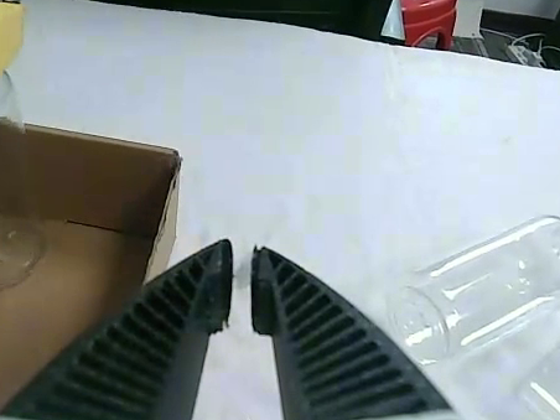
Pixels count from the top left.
- is the box located at <50, 176> further away than 5in from cam
Answer yes or no.
= Yes.
- Need to know the nearer one: the spot at pixel <549, 25> or the spot at pixel <301, 180>.
= spot at pixel <301, 180>
- Give me the depth of the spot at pixel <285, 347>. In inches, please.
= 4.2
- Please report the distance between the lens and the spot at pixel <143, 14>. In inches, please.
= 18.2
